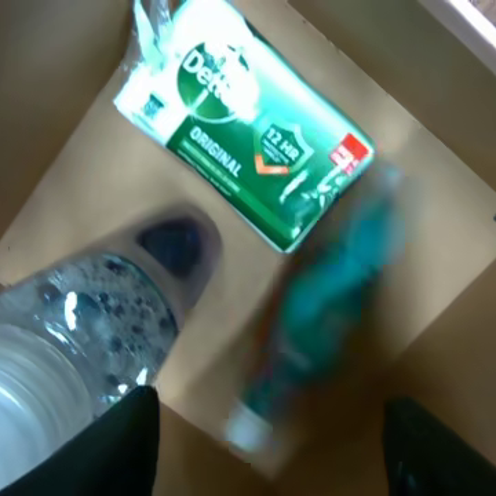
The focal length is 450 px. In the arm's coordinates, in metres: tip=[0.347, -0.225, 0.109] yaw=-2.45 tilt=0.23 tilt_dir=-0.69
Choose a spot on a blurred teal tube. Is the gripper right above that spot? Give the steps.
Blurred teal tube: pixel (329, 298)
Spot straight below the gripper: (283, 266)
Error right in the image ≈ 0.022 m
Error up in the image ≈ -0.016 m
Image right, in the arm's axes = (cos(yaw), sin(yaw)) = (cos(-2.45), sin(-2.45)) = (-0.770, -0.638)
Image up, in the arm's axes = (-sin(yaw), cos(yaw)) = (0.638, -0.770)
Move = error right × image right + error up × image up = 0.022 × (-0.770, -0.638) + (-0.016) × (0.638, -0.770) = (-0.027, -0.002) m
Target = tip + move = (0.347, -0.225) + (-0.027, -0.002) = (0.320, -0.227) m
Length of the move = √((-0.027)² + (-0.002)²) = 0.027 m
Lined up (within 0.02 m)? 0.027 ≥ 0.02, so no
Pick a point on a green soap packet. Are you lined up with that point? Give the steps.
Green soap packet: pixel (239, 124)
Spot straight below the gripper: (283, 266)
Error right in the image ≈ -0.016 m
Error up in the image ≈ 0.062 m
Image right, in the arm's axes = (cos(yaw), sin(yaw)) = (cos(-2.45), sin(-2.45)) = (-0.770, -0.638)
Image up, in the arm's axes = (-sin(yaw), cos(yaw)) = (0.638, -0.770)
Move = error right × image right + error up × image up = -0.016 × (-0.770, -0.638) + 0.062 × (0.638, -0.770) = (0.052, -0.038) m
Target = tip + move = (0.347, -0.225) + (0.052, -0.038) = (0.399, -0.263) m
Length of the move = √(0.052² + (-0.038)²) = 0.064 m
Lined up (within 0.02 m)? 0.064 ≥ 0.02, so no
